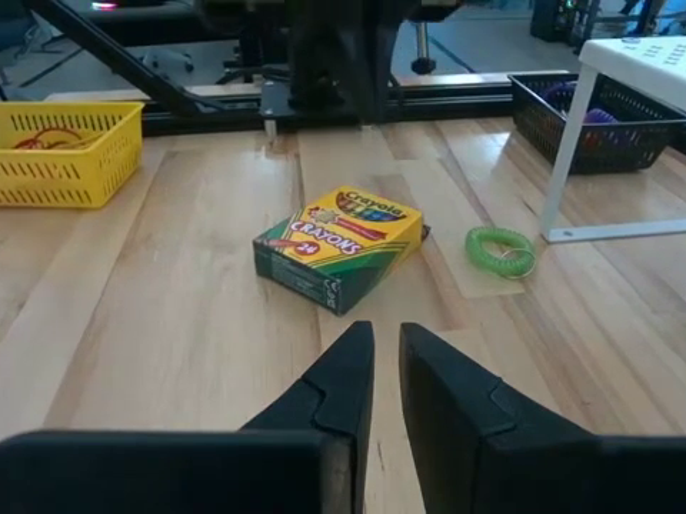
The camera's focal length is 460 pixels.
Give me the depth of the spot at pixel [465, 267]. approximately 12.5 in
How far does the camera sit from the spot at pixel [315, 413]? approximately 2.5 in
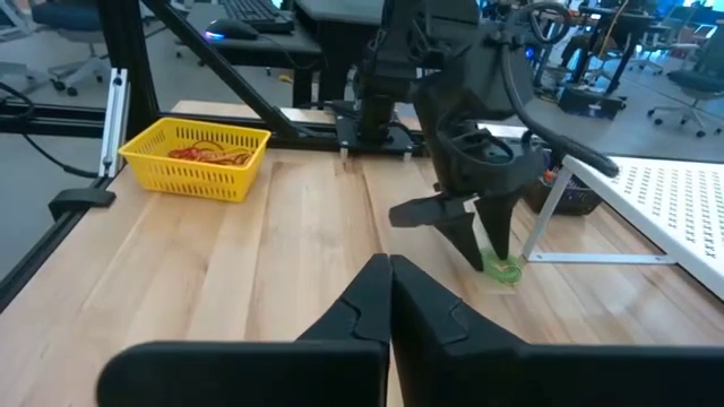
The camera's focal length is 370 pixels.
Give me the depth of the spot at pixel [570, 202]. approximately 20.2 in
How far does the camera sit from the spot at pixel [639, 112]? approximately 155.3 in
